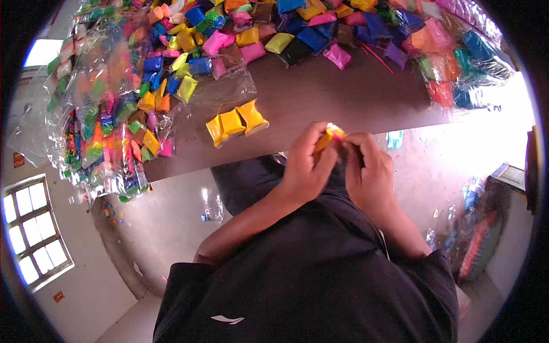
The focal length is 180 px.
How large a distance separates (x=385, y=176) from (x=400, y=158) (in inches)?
36.24

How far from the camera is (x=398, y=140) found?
853 millimetres

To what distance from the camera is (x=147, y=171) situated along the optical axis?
0.474 m

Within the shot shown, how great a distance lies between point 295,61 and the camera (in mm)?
317

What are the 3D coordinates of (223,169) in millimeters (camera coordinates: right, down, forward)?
(-152, -4, 549)

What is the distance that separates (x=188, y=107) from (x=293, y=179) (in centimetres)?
31.7

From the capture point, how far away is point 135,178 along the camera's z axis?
1.461 feet

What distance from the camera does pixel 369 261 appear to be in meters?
0.243

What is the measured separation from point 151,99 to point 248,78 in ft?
0.970

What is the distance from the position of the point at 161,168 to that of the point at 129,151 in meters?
0.134

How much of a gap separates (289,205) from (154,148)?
410 mm

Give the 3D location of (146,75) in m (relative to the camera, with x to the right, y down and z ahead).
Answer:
(-0.339, -0.257, 0.335)

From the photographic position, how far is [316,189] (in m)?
0.258

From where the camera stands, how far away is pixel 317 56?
304mm

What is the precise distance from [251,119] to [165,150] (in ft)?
0.887

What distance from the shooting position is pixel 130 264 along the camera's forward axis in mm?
1738

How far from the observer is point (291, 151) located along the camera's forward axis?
262mm

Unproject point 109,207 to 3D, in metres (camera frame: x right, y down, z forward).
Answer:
(-2.374, 0.550, 1.722)
